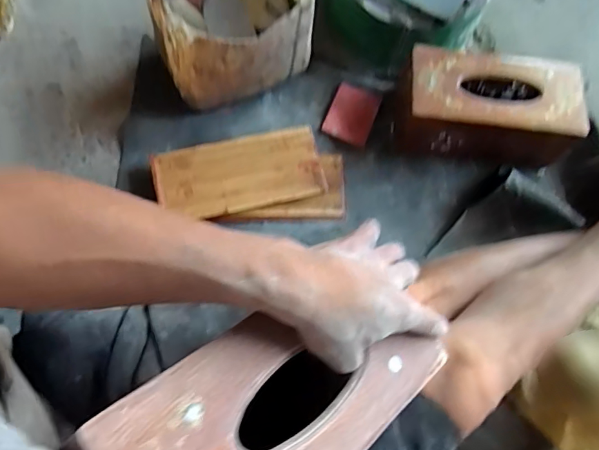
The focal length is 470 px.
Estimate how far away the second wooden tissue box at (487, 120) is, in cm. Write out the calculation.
Edge pixels: (396, 97), (589, 118)
Real size ≈ 30.3 cm
Size in pixels = √((589 - 396)² + (118 - 97)²) = 194 px
Distance = focal length × real size / size in pixels = 470 × 30.3 / 194 = 73.4 cm
